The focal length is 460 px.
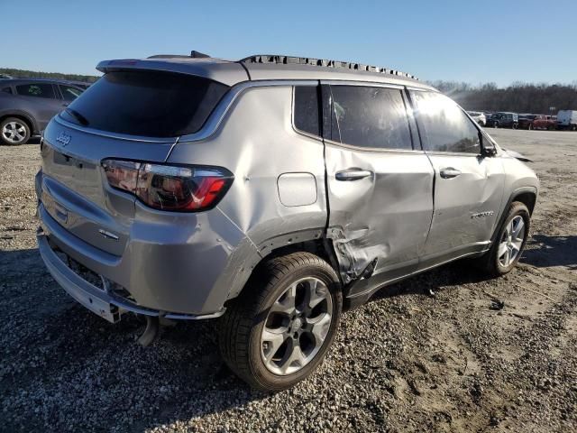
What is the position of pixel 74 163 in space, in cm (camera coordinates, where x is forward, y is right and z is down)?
(252, -118, -29)

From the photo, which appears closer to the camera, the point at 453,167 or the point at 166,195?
the point at 166,195

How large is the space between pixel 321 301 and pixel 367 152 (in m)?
1.01

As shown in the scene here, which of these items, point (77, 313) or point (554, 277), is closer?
point (77, 313)

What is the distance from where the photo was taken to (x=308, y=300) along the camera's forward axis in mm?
2754

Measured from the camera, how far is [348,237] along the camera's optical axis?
288 cm

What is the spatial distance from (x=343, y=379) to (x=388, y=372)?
320 mm

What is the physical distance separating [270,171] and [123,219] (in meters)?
0.78

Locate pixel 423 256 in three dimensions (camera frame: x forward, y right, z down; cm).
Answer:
(356, 104, 31)

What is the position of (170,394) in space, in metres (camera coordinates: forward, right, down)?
(2.66, -0.68, 1.03)

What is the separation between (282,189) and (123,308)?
102cm

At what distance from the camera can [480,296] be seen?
4.25 metres

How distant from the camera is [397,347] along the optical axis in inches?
129

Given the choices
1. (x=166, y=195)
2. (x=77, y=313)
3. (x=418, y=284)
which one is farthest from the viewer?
(x=418, y=284)

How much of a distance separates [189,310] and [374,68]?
2250mm

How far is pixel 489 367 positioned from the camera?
313 cm

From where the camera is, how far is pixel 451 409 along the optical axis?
2.71 meters

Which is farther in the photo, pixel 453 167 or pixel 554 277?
pixel 554 277

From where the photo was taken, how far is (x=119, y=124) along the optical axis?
2.47m

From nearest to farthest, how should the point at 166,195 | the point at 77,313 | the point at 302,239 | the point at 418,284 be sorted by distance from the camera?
1. the point at 166,195
2. the point at 302,239
3. the point at 77,313
4. the point at 418,284

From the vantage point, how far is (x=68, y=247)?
2609mm

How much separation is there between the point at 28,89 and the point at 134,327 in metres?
10.4

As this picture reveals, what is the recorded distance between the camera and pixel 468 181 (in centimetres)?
378
